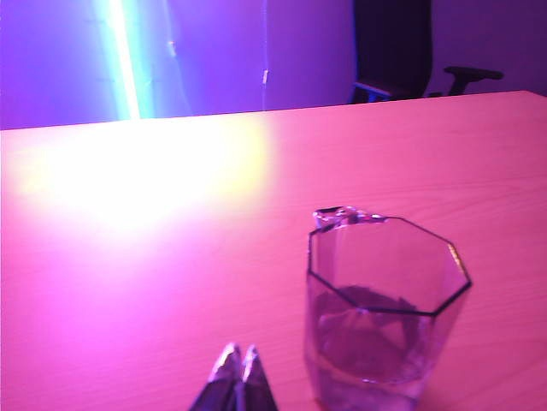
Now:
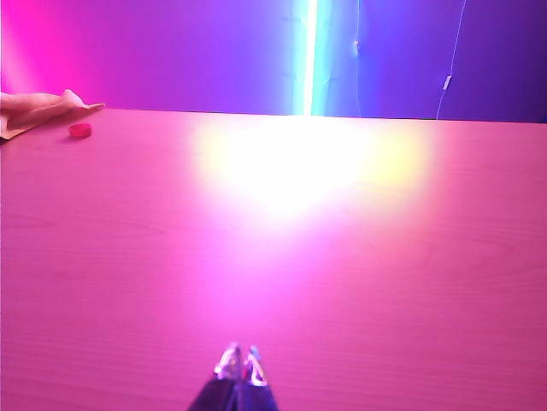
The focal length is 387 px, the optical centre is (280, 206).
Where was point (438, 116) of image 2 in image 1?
[264, 108]
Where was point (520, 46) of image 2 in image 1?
[320, 38]
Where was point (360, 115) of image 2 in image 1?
[192, 113]
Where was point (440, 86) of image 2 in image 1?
[260, 80]
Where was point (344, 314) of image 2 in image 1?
[133, 320]
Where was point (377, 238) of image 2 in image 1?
[174, 235]
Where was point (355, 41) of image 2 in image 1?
[170, 41]
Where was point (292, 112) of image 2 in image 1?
[118, 117]
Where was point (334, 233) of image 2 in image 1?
[129, 239]
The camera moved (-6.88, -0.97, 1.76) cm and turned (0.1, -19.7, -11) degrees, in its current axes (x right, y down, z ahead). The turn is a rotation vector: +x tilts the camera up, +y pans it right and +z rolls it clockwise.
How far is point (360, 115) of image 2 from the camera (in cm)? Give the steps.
In image 1: (192, 113)
Lens distortion: small
Without the rotation = (192, 113) rotated by (-0.1, 19.7, 11) degrees = (345, 113)
Disparity in x = 345 - 360 = -15 px
Pixels from centre = 345 - 280 = 65 px
Depth = (focal length · move right - pixels from centre · move ahead) / disparity = (387 · (-6.88) - 65 · 1.76) / (-15) = (-2662.56 - 114.4) / (-15) = -2776.96 / (-15) = 185.1 cm
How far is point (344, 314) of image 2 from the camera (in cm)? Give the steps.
In image 1: (133, 320)
Lens distortion: small
Without the rotation = (133, 320) rotated by (-0.1, 19.7, 11) degrees = (254, 297)
Disparity in x = 254 - 344 = -90 px
Pixels from centre = 254 - 280 = -26 px
Depth = (focal length · move right - pixels from centre · move ahead) / disparity = (387 · (-6.88) - (-26) · 1.76) / (-90) = (-2662.56 - (-45.76)) / (-90) = -2616.8 / (-90) = 29.1 cm
